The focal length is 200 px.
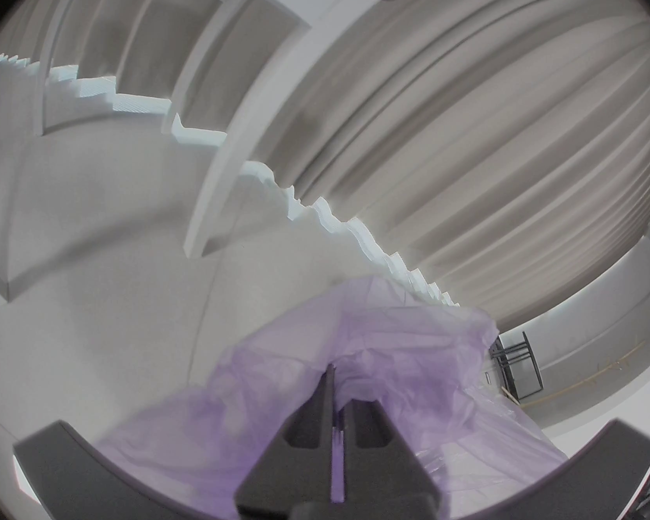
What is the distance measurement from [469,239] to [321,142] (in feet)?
2.41

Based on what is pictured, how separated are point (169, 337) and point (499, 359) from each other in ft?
8.76

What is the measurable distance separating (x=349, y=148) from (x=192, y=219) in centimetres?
40.2

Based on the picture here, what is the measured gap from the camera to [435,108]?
1.365ft

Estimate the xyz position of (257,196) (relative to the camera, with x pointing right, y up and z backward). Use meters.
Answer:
(-0.190, 0.176, -0.540)

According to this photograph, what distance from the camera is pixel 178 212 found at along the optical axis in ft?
1.12

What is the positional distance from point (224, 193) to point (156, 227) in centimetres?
18.5

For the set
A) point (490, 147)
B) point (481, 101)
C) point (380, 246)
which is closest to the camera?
point (481, 101)

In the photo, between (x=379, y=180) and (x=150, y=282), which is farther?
(x=379, y=180)

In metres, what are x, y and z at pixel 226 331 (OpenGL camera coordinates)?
(-0.162, -0.116, -0.302)

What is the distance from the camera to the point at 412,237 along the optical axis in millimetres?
705

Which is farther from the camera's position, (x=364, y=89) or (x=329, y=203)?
(x=329, y=203)

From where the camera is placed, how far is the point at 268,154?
53.2cm

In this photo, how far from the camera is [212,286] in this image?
32.9 cm

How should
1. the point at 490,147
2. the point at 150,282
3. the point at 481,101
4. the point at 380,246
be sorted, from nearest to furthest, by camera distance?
the point at 150,282
the point at 481,101
the point at 490,147
the point at 380,246

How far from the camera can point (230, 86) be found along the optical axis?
38.9 cm

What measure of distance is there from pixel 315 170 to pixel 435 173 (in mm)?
391

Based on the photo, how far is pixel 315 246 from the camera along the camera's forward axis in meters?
0.60

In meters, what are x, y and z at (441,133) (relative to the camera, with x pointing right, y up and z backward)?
(0.322, 0.354, -0.458)

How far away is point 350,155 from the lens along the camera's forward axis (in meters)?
0.51

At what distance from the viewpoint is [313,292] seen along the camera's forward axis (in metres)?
0.50

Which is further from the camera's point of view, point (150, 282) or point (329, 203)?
point (329, 203)

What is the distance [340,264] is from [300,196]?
245 mm
